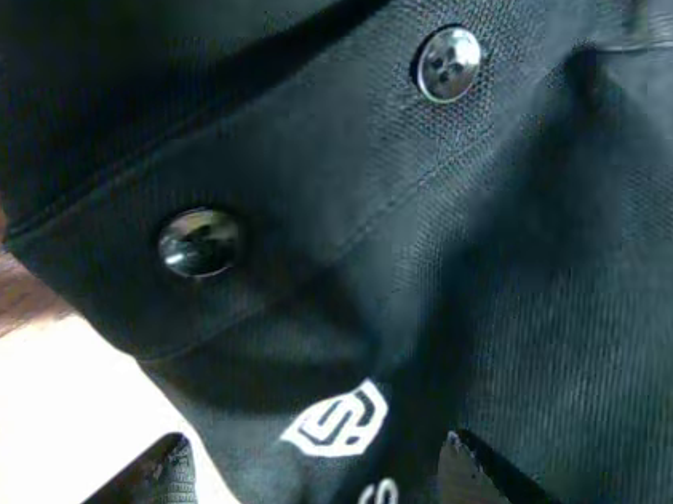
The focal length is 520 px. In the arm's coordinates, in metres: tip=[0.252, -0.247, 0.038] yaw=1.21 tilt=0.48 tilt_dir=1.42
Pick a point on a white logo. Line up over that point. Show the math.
White logo: at (339, 418)
Going straight down, the gripper lands at: (299, 439)
Error right in the image ≈ 0.008 m
Error up in the image ≈ 0.003 m
Image right, in the arm's axes = (cos(yaw), sin(yaw)) = (cos(1.21), sin(1.21)) = (0.353, 0.936)
Image up, in the arm's axes = (-sin(yaw), cos(yaw)) = (-0.936, 0.353)
Move = error right × image right + error up × image up = 0.008 × (0.353, 0.936) + 0.003 × (-0.936, 0.353) = (0.000, 0.009) m
Goal = tip + move = (0.252, -0.247) + (0.000, 0.009) = (0.252, -0.238) m
Length of the move = √(0.000² + 0.009²) = 0.009 m
Lined up before the move (within 0.02 m)? 0.009 < 0.02, so yes
